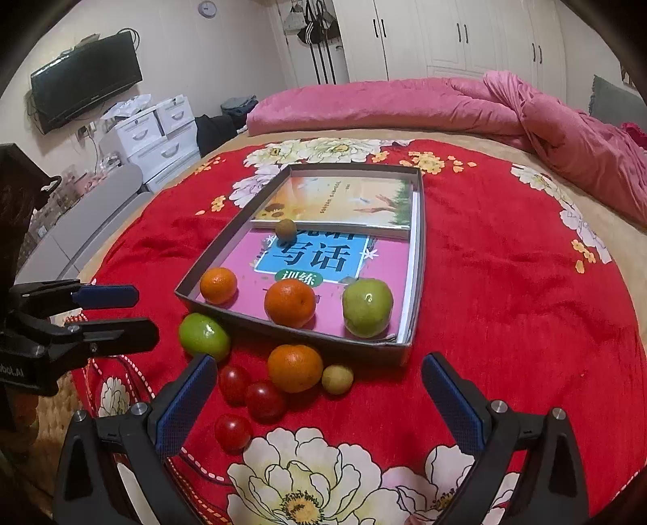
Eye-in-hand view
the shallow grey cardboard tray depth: 16.2 cm
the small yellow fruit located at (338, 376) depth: 16.6 cm
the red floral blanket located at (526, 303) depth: 17.8 cm
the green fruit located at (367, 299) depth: 17.2 cm
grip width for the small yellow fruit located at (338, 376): 2.2 cm
